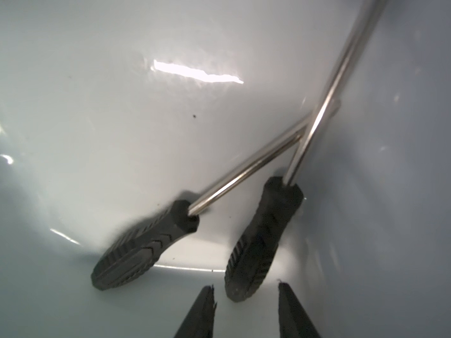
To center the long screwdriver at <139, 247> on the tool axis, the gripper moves 56 mm left and 14 mm up.
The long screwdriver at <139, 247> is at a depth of 107 mm.
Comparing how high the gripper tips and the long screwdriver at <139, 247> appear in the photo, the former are lower.
